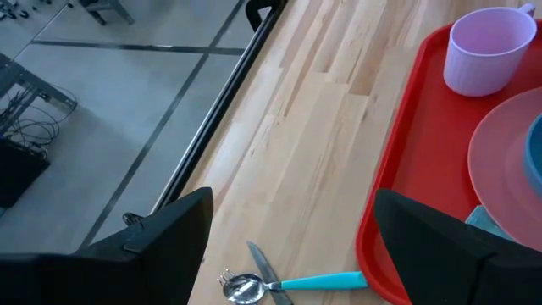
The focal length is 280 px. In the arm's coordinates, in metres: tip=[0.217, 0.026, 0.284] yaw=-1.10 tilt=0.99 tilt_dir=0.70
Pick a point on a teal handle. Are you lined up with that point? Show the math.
Teal handle: at (341, 280)
Going straight down, the gripper lands at: (358, 296)
Error right in the picture ≈ -0.017 m
Error up in the picture ≈ 0.018 m
Picture right, in the arm's axes = (cos(yaw), sin(yaw)) = (cos(-1.10), sin(-1.10)) = (0.454, -0.891)
Picture up, in the arm's axes = (-sin(yaw), cos(yaw)) = (0.891, 0.454)
Move = error right × picture right + error up × picture up = -0.017 × (0.454, -0.891) + 0.018 × (0.891, 0.454) = (0.008, 0.023) m
Target = tip + move = (0.217, 0.026) + (0.008, 0.023) = (0.225, 0.049) m
Length of the move = √(0.008² + 0.023²) = 0.024 m
Lined up (within 0.02 m)? 0.024 ≥ 0.02, so no
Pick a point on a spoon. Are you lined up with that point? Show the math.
Spoon: at (246, 287)
Going straight down, the gripper lands at: (358, 296)
Error right in the picture ≈ -0.150 m
Error up in the picture ≈ 0.016 m
Picture right, in the arm's axes = (cos(yaw), sin(yaw)) = (cos(-1.10), sin(-1.10)) = (0.454, -0.891)
Picture up, in the arm's axes = (-sin(yaw), cos(yaw)) = (0.891, 0.454)
Move = error right × picture right + error up × picture up = -0.150 × (0.454, -0.891) + 0.016 × (0.891, 0.454) = (-0.054, 0.141) m
Target = tip + move = (0.217, 0.026) + (-0.054, 0.141) = (0.163, 0.167) m
Length of the move = √((-0.054)² + 0.141²) = 0.151 m
Lined up (within 0.02 m)? 0.151 ≥ 0.02, so no
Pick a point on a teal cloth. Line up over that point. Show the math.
Teal cloth: at (478, 219)
Going straight down, the gripper lands at: (358, 296)
Error right in the picture ≈ 0.154 m
Error up in the picture ≈ 0.074 m
Picture right, in the arm's axes = (cos(yaw), sin(yaw)) = (cos(-1.10), sin(-1.10)) = (0.454, -0.891)
Picture up, in the arm's axes = (-sin(yaw), cos(yaw)) = (0.891, 0.454)
Move = error right × picture right + error up × picture up = 0.154 × (0.454, -0.891) + 0.074 × (0.891, 0.454) = (0.136, -0.104) m
Target = tip + move = (0.217, 0.026) + (0.136, -0.104) = (0.353, -0.078) m
Length of the move = √(0.136² + (-0.104)²) = 0.171 m
Lined up before moving (within 0.02 m)? 0.171 ≥ 0.02, so no
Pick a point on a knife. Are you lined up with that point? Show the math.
Knife: at (257, 254)
Going straight down, the gripper lands at: (358, 296)
Error right in the picture ≈ -0.137 m
Error up in the picture ≈ 0.062 m
Picture right, in the arm's axes = (cos(yaw), sin(yaw)) = (cos(-1.10), sin(-1.10)) = (0.454, -0.891)
Picture up, in the arm's axes = (-sin(yaw), cos(yaw)) = (0.891, 0.454)
Move = error right × picture right + error up × picture up = -0.137 × (0.454, -0.891) + 0.062 × (0.891, 0.454) = (-0.007, 0.150) m
Target = tip + move = (0.217, 0.026) + (-0.007, 0.150) = (0.210, 0.176) m
Length of the move = √((-0.007)² + 0.150²) = 0.150 m
Lined up (within 0.02 m)? 0.150 ≥ 0.02, so no
